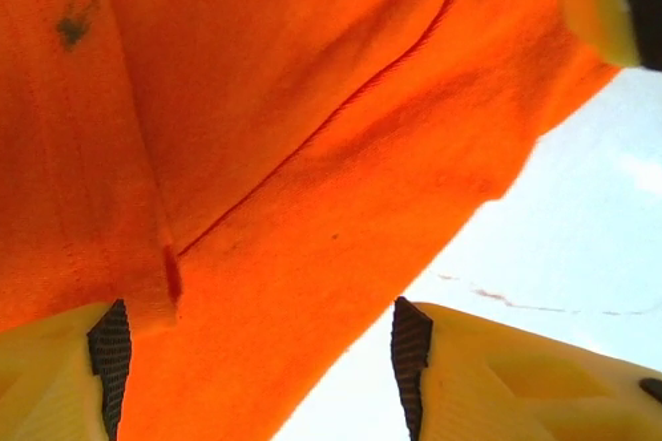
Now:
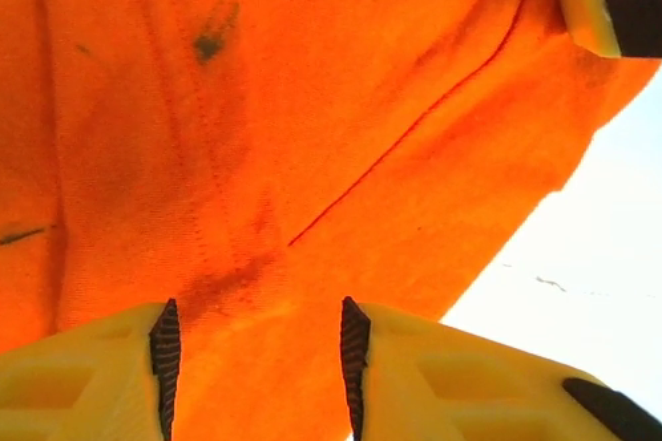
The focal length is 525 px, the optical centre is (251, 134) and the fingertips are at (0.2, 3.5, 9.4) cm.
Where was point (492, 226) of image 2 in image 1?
[420, 236]
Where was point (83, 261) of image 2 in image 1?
out of view
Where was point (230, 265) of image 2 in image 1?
[102, 276]
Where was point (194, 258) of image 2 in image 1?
[61, 267]
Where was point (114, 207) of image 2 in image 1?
out of view
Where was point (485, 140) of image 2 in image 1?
[411, 140]
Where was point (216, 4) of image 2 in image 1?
out of view
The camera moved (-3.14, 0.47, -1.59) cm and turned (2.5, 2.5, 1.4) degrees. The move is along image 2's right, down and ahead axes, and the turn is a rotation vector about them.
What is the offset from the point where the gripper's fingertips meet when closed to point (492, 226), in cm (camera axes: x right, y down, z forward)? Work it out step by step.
Match in image 1: (420, 236)
Lens distortion: small
With the camera's turn undone = (420, 236) rotated by (-2.5, -2.5, -1.4) degrees = (399, 255)
Disparity in x = 399 - 492 = -93 px
Pixels from centre = 399 - 251 = 148 px
Depth = (focal length * move right - pixels from centre * move ahead) / disparity = (525 * (-3.14) - 148 * (-1.59)) / (-93) = (-1648.5 - (-235.32)) / (-93) = -1413.18 / (-93) = 15.2 cm
Right of the camera = (x - centre x) * depth / focal length = (492 - 251) * 15.2 / 525 = 7.0 cm
Down from the camera = (y - centre y) * depth / focal length = (226 - 134) * 15.2 / 525 = 2.7 cm
From the fingertips = (right, down, depth) - fingertips = (7.0, 2.7, 15.2) - (0.2, 3.5, 9.4) = (6.8, -0.8, 5.8) cm
Would the fingertips close on that exact spot? no
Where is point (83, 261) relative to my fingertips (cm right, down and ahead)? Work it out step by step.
Match in image 1: out of view, so can't triangulate
Depth by eye ≈ 12.5 cm
Right of the camera = (x - centre x) * depth / focal length = (83 - 251) * 12.5 / 525 = -4.0 cm
Down from the camera = (y - centre y) * depth / focal length = (261 - 134) * 12.5 / 525 = 3.0 cm
From the fingertips = (right, down, depth) - fingertips = (-4.0, 3.0, 12.5) - (0.2, 3.5, 9.4) = (-4.2, -0.5, 3.1) cm
Would the fingertips close on that exact spot? no
